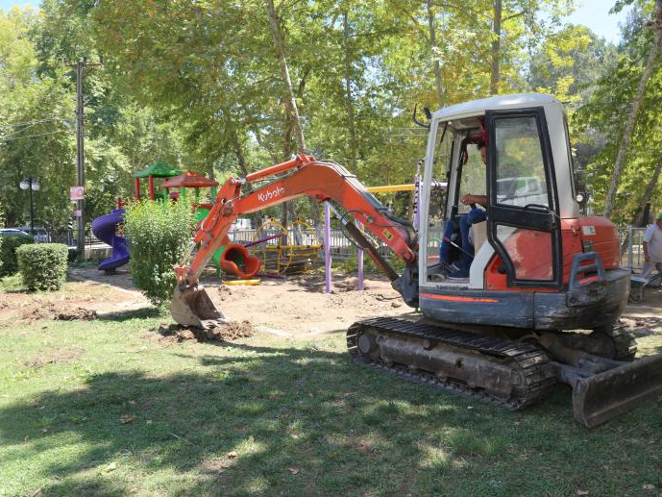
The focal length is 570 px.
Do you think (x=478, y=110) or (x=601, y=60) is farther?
(x=601, y=60)

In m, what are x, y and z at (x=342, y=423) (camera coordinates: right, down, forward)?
(0.10, 1.49, 4.87)

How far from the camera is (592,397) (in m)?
4.53

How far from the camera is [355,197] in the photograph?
687cm

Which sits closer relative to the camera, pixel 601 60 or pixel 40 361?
pixel 40 361

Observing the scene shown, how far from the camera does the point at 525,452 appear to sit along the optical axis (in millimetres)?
4202

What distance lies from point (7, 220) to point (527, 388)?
37209mm

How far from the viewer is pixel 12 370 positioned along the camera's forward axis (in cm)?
688

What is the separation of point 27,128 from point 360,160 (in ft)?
52.2

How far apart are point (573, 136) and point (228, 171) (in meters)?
39.5

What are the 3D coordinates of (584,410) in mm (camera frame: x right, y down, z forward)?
(2005, 1276, 4488)

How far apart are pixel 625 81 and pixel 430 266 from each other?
1282cm

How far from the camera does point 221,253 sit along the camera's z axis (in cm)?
1581

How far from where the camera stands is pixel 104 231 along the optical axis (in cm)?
1820

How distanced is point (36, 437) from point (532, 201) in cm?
467

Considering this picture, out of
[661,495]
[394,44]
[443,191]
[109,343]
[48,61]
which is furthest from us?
[48,61]

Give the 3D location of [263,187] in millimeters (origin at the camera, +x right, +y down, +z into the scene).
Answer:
(-907, -818, 7722)

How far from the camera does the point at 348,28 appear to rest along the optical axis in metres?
20.1

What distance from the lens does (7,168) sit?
91.0 feet

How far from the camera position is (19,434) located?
4.79 metres

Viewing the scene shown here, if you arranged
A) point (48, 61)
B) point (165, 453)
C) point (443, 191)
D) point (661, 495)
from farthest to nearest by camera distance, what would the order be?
point (48, 61) > point (443, 191) > point (165, 453) > point (661, 495)

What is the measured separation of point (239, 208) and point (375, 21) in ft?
45.9

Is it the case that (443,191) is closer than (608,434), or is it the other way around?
(608,434)
